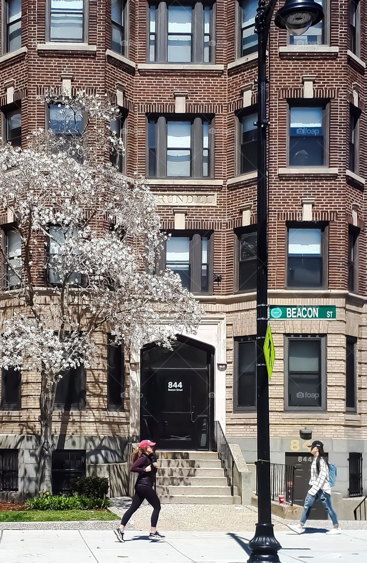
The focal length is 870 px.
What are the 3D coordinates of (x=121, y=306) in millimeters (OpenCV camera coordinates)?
(-1413, 574, 19688)

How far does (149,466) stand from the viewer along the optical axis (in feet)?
52.1

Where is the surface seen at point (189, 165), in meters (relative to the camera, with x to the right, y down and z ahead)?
(0.16, -3.39, 25.39)

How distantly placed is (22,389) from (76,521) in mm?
6459

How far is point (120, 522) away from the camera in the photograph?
16656 millimetres

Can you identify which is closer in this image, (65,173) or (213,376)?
(65,173)

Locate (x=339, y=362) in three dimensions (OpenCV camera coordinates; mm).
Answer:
(4239, 2188, 23516)

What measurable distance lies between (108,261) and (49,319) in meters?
4.25

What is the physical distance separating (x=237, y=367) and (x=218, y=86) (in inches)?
322

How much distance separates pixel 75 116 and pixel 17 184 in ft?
16.3

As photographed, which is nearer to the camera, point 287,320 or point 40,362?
point 40,362

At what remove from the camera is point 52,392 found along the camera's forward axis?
19953 mm

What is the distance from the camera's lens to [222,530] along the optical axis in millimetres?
17734

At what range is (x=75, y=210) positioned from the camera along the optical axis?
19250mm

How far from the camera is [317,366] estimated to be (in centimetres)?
2383

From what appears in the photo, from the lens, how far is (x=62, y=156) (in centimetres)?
1931

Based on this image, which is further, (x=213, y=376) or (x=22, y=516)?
(x=213, y=376)

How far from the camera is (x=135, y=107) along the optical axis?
25.2 m

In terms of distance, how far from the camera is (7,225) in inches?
952

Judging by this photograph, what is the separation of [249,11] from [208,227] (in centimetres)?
651

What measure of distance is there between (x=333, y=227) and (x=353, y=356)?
3738 millimetres
